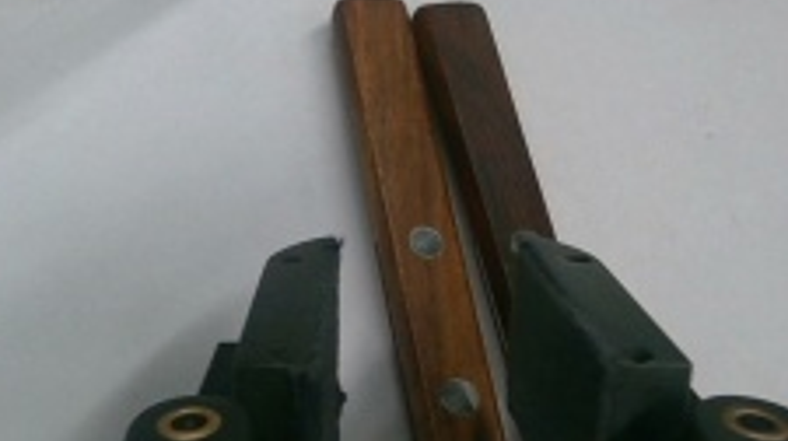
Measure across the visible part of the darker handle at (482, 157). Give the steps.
Actual span ≈ 1.5 cm
Edge pixels: (454, 166), (527, 143)
Span in the image = √((527 - 454)² + (166 - 143)²) = 77 px
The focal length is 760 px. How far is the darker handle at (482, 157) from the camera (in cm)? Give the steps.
Distance from the camera = focal length × actual span / span in the image = 760 × 1.5 / 77 = 14.8 cm
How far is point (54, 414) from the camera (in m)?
0.118
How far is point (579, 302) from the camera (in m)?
0.081
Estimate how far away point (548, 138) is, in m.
0.160
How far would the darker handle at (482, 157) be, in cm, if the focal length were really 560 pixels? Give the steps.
Distance from the camera = focal length × actual span / span in the image = 560 × 1.5 / 77 = 10.9 cm
